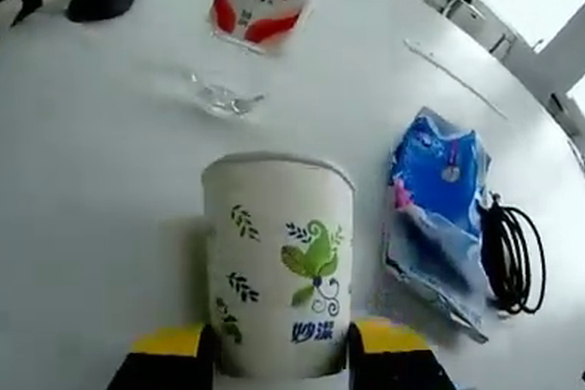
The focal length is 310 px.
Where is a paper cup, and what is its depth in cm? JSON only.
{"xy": [279, 209], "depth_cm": 9.5}
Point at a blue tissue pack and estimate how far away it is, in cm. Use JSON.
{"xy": [441, 160], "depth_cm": 24.3}
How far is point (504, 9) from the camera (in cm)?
279.0
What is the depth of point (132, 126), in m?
0.172
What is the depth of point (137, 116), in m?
0.177
